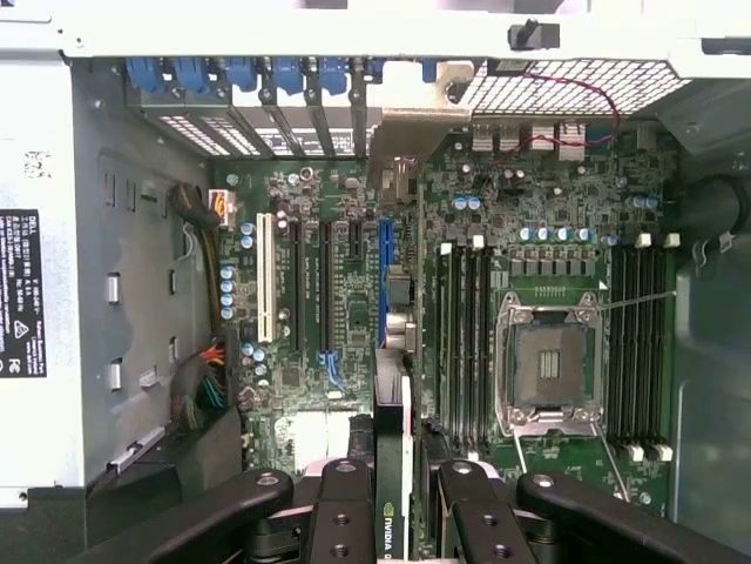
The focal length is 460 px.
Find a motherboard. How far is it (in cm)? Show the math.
Pixel: (518, 273)
Endpoints: (221, 309), (672, 324)
Apparent size = √((672 - 221)² + (324 - 309)²) = 451 px
Physical size ≈ 31.7 cm
Depth = focal length × physical size / apparent size = 460 × 31.7 / 451 = 32.3 cm
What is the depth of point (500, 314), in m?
0.325
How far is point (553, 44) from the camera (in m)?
0.170
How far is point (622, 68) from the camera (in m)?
0.214
